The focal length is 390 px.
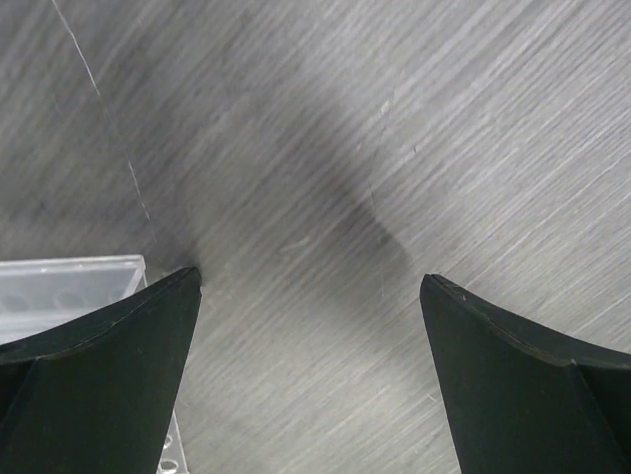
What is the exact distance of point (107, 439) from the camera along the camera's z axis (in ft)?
0.283

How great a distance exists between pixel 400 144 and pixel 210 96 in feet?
0.219

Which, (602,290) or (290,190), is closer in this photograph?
(290,190)

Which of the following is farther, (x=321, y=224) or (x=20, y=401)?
(x=321, y=224)

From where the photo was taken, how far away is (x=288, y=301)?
163 mm

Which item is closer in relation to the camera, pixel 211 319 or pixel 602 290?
pixel 211 319

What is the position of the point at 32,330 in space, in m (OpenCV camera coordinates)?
(-0.111, 0.037, 0.153)

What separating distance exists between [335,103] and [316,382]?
12.5 cm

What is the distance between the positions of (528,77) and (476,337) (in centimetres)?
9.5

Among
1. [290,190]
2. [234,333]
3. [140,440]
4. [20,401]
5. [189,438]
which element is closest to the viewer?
[20,401]

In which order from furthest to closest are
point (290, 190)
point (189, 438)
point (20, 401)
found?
point (189, 438), point (290, 190), point (20, 401)

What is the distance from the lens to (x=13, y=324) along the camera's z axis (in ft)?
0.496

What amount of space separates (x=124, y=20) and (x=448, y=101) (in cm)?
10.6

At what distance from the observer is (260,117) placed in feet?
0.429

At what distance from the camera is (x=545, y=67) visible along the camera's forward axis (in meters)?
0.135

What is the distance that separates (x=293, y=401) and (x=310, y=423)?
0.019 metres

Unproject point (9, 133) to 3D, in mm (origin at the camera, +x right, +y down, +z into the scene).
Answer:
(-96, -33, 123)

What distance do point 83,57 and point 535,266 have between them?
18.7cm

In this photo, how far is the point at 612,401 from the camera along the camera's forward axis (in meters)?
0.055

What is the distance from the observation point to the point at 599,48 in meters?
0.135

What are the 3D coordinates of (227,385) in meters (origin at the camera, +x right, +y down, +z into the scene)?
(-0.040, 0.068, 0.179)

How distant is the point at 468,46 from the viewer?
12.9 centimetres

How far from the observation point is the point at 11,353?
72 mm
